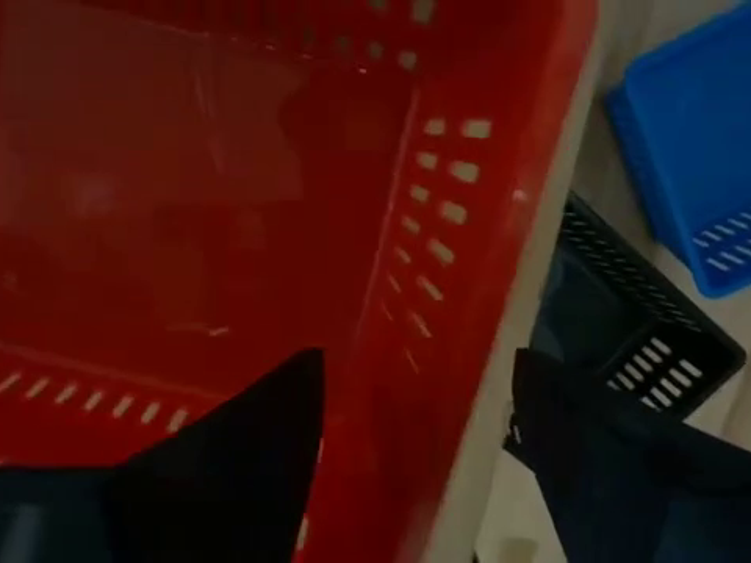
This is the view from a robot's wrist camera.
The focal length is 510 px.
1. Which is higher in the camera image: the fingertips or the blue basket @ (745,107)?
The blue basket @ (745,107)
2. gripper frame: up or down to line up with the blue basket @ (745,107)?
Up
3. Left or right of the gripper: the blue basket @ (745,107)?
Right
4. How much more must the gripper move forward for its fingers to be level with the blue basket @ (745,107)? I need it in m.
0.178 m
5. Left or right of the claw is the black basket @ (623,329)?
Right
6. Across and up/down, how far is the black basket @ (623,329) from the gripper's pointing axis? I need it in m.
0.128 m right / 0.067 m down
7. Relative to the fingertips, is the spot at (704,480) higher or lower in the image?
Lower
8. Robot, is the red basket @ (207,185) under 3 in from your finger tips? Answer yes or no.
No
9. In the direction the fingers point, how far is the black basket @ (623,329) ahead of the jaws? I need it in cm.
16.9 cm
